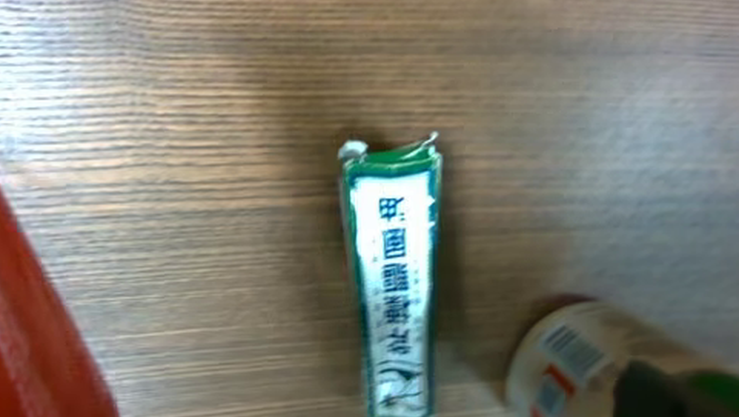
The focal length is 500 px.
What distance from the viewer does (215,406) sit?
7.52 inches

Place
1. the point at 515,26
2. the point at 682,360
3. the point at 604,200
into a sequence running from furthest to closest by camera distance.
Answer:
the point at 604,200 → the point at 515,26 → the point at 682,360

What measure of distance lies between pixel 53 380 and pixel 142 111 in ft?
0.37

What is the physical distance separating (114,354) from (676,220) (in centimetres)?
22.9

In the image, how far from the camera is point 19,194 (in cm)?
16.4

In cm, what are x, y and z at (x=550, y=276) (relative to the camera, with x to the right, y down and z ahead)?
(7.4, 2.8, 20.4)

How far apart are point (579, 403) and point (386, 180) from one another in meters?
0.10

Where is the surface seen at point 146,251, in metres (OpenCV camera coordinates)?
(-0.079, 0.015, 0.175)

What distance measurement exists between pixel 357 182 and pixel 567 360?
105 millimetres

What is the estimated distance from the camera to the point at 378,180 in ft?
0.45

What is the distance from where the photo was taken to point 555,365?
0.595 ft

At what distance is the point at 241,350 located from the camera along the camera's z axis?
0.19m

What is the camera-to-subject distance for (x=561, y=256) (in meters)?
0.20

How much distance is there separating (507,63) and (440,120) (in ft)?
0.10

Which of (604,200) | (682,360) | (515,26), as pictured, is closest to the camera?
(682,360)

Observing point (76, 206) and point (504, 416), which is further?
point (504, 416)

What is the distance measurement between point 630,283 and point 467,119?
102mm

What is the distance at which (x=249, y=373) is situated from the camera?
190mm

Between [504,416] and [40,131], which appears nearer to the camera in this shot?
[40,131]

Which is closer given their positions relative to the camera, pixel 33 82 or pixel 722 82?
pixel 33 82

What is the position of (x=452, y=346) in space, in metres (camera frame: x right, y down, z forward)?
(0.034, 0.056, 0.203)

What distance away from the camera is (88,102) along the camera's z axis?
6.36 inches

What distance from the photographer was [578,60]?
187 millimetres
